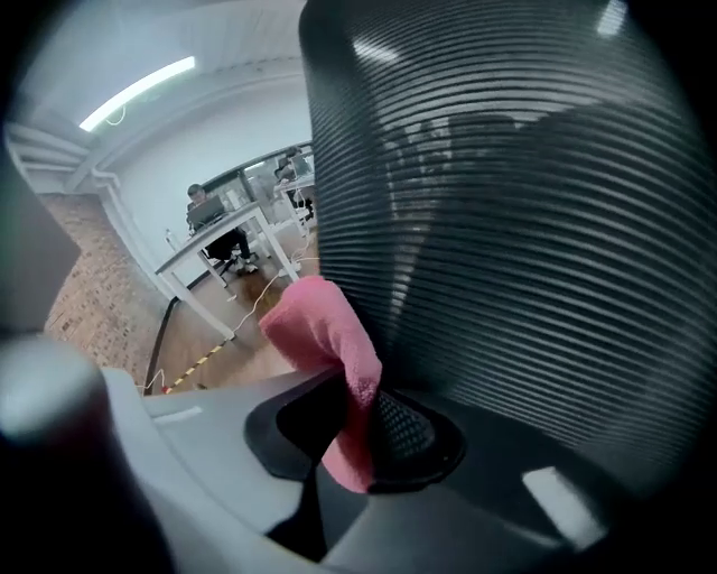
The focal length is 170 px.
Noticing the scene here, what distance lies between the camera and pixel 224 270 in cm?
202.8

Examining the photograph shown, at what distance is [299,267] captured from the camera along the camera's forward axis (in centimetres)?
163.9

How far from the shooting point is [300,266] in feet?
5.52

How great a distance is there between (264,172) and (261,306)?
2.67 meters

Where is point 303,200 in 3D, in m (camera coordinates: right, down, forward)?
(-0.807, -1.188, 2.228)

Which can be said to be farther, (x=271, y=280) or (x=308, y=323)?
(x=271, y=280)

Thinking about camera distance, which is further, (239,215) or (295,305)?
(239,215)

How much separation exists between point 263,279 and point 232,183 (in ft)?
6.95

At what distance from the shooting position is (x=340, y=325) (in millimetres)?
97

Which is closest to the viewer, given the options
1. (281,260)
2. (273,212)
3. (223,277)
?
(281,260)

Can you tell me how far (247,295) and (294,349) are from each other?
1.80m

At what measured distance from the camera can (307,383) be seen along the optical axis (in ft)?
0.24

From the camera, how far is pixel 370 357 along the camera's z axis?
9.1cm

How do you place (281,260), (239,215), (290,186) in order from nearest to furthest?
(239,215)
(281,260)
(290,186)

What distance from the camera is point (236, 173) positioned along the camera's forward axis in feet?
7.32

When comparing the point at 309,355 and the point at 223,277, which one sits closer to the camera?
the point at 309,355

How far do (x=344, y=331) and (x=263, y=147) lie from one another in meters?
3.61

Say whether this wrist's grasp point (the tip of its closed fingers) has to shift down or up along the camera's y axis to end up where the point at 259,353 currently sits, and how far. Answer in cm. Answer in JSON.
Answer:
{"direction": "down", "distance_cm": 41.9}

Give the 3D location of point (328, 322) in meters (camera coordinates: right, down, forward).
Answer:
(-0.018, 0.024, 0.099)

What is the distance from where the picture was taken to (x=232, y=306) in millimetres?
1461

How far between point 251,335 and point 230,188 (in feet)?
8.96

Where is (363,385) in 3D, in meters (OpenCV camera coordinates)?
(0.002, 0.057, 0.084)

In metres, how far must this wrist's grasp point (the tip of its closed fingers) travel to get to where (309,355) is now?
0.03

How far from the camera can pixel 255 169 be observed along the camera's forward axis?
2410 millimetres

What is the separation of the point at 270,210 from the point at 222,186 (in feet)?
3.22

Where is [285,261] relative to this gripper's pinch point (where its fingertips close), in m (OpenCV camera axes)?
(-0.558, -0.211, 1.117)
